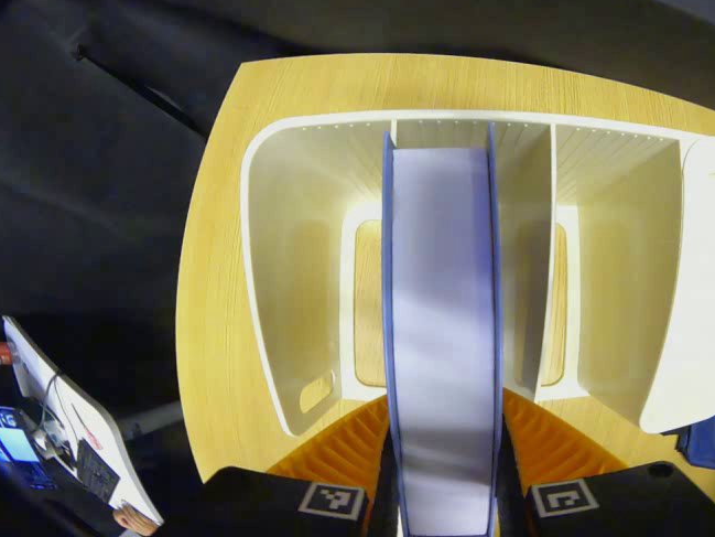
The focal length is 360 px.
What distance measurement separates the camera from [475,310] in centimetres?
10.9

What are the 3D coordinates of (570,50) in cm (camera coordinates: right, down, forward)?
(20.5, -26.5, 24.7)

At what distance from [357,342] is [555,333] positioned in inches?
7.48

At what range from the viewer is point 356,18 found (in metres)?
0.286

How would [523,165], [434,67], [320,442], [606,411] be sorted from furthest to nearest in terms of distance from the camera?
[434,67] → [606,411] → [523,165] → [320,442]

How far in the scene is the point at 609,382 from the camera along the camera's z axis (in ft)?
0.684

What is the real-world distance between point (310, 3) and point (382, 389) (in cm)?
45.4

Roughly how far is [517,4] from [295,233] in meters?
0.301

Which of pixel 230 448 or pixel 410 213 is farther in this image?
pixel 230 448

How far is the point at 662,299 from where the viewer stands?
14.3 centimetres

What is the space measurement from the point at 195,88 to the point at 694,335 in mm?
743

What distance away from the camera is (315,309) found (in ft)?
0.898

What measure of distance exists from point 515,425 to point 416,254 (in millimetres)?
79

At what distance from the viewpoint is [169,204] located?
2.166ft

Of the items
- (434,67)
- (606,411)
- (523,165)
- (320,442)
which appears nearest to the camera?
(320,442)

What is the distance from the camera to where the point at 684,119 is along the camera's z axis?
9.63 inches

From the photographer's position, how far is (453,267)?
0.112 metres

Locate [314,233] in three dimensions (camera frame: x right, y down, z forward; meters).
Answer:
(-0.034, -0.030, 0.267)

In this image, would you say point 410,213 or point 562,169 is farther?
point 562,169

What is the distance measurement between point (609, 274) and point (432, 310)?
0.200m

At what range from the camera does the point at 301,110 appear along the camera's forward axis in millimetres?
355

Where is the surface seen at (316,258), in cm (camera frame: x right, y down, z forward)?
(-3.3, -0.9, 27.6)

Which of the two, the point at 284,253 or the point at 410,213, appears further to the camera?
the point at 284,253
